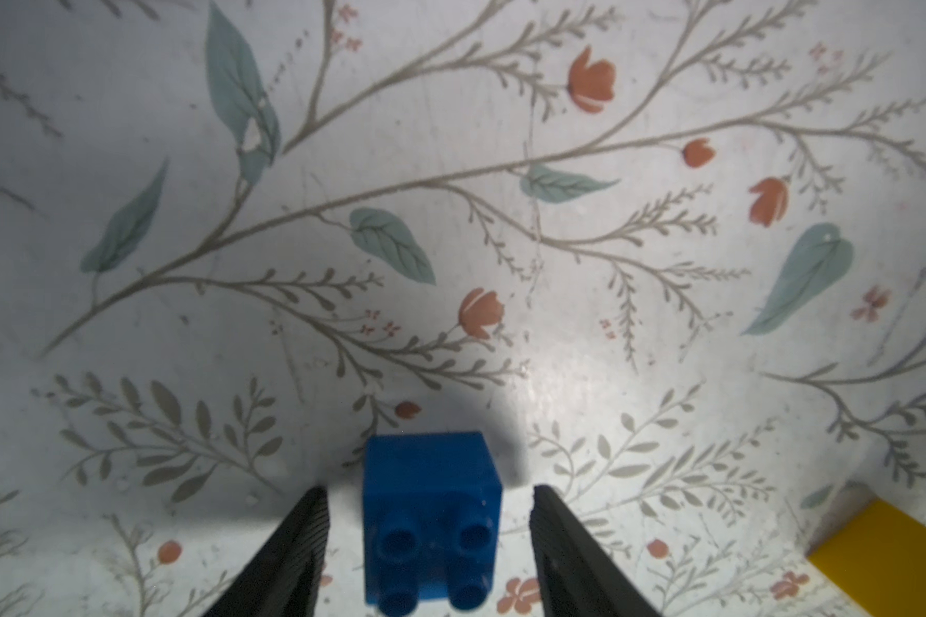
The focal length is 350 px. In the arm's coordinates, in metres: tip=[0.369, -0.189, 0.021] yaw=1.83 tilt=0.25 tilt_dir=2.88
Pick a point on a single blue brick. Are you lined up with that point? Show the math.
Single blue brick: at (430, 511)
Going straight down, the gripper lands at: (426, 502)
Error right in the image ≈ -0.001 m
Error up in the image ≈ 0.009 m (measured in the arm's xy plane; from this camera angle, the point appears below the landing spot)
Image right, in the arm's axes = (cos(yaw), sin(yaw)) = (cos(1.83), sin(1.83)) = (-0.256, 0.967)
Image up, in the arm's axes = (-sin(yaw), cos(yaw)) = (-0.967, -0.256)
Move = error right · image right + error up · image up = -0.001 · (-0.256, 0.967) + 0.009 · (-0.967, -0.256) = (-0.008, -0.003) m
Goal = tip + move = (0.369, -0.189) + (-0.008, -0.003) = (0.361, -0.192) m
Length of the move = √((-0.008)² + (-0.003)²) = 0.009 m
Lined up (within 0.02 m)? 0.009 < 0.02, so yes
